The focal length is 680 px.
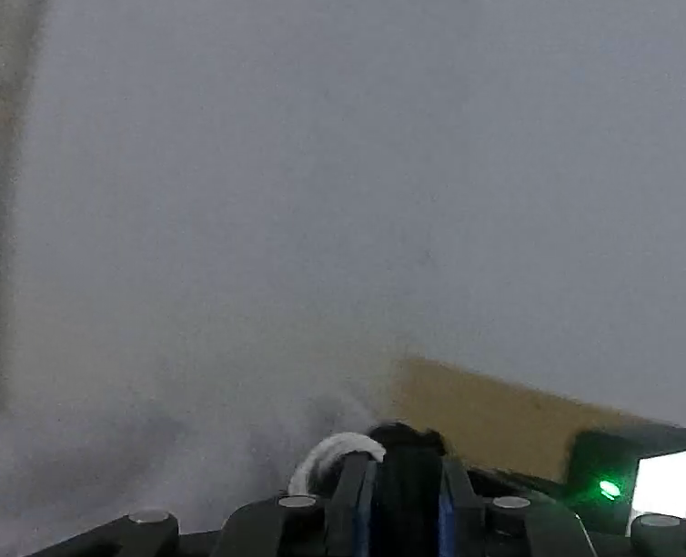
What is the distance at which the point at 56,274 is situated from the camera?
115.9cm

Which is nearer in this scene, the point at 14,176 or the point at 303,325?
the point at 14,176

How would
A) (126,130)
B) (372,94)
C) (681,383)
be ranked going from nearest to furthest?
(681,383)
(126,130)
(372,94)

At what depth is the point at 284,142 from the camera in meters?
1.383

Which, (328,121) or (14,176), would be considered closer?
(14,176)

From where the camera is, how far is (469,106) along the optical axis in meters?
1.545

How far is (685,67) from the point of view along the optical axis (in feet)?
3.395

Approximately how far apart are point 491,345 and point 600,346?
0.297 meters

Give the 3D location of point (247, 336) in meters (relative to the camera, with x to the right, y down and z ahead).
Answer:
(-0.191, 0.114, 1.356)

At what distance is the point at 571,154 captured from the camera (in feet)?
4.150

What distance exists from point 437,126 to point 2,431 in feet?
3.789

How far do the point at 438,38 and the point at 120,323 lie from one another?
0.965m

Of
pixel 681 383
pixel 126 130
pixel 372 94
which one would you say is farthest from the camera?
pixel 372 94

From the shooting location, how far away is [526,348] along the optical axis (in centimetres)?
132.9

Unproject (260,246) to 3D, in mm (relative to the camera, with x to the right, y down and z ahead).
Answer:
(-165, -64, 1371)

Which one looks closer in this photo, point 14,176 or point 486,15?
point 14,176

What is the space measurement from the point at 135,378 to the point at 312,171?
0.553 meters

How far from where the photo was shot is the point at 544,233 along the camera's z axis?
1.316m

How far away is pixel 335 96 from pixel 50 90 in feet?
1.958

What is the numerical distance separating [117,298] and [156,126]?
32.8cm

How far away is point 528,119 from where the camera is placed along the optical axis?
1383mm

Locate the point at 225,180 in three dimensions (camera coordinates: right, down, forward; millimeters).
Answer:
(-231, -192, 1324)

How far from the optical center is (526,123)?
4.535ft
